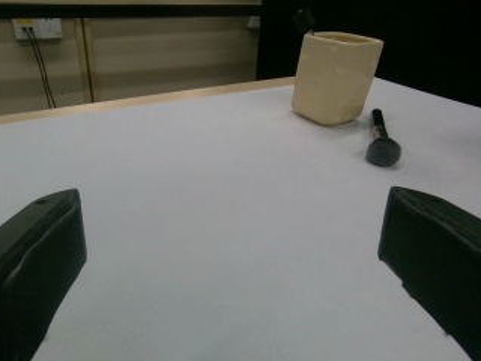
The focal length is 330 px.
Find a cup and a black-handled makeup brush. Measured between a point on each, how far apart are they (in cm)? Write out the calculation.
Cup: pixel (340, 54), depth ≈ 39.0 cm
Black-handled makeup brush: pixel (384, 149), depth ≈ 34.8 cm
Offset in the image plane ≈ 12.1 cm
Depth offset = 39.0 - 34.8 = 4.2 cm
Straight-line distance = sqrt(offset in the image plane^2 + depth offset^2) = sqrt(12.1^2 + 4.2^2) = 12.8 cm
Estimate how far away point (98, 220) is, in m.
0.26
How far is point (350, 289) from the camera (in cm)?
21.3
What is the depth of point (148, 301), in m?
0.20
